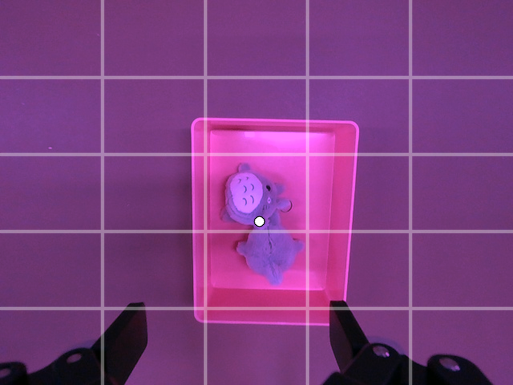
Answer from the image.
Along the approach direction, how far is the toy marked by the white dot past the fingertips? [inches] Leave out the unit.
13
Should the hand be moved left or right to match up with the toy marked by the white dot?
right
